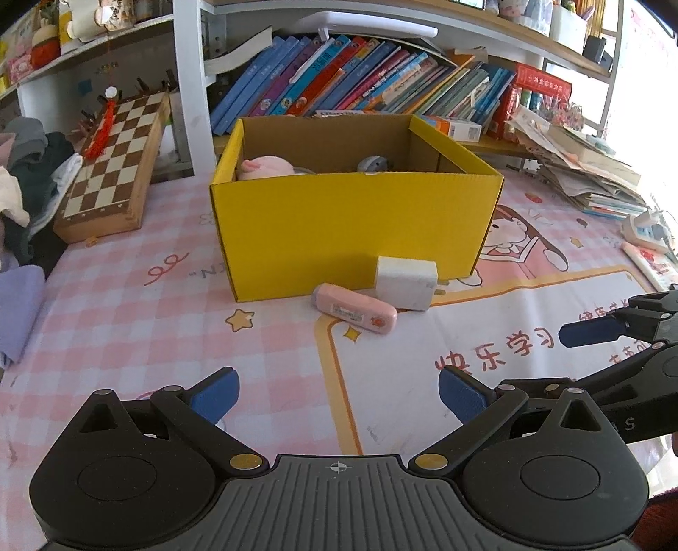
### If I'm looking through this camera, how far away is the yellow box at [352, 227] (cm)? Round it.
Seen from the camera, the yellow box at [352, 227] lies at a depth of 24 centimeters.

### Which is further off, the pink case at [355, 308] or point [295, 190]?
In this photo, of the pink case at [355, 308] and point [295, 190], the more distant one is the pink case at [355, 308].

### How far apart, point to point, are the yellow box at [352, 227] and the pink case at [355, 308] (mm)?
As the crow flies, the yellow box at [352, 227] to the pink case at [355, 308] is 65 millimeters.

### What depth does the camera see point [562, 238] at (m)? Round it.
In this image, the depth of point [562, 238] is roughly 0.40 meters.

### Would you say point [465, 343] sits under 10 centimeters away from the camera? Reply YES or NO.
NO

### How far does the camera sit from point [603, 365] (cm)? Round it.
The z-distance from the camera to point [603, 365] is 23 centimeters.

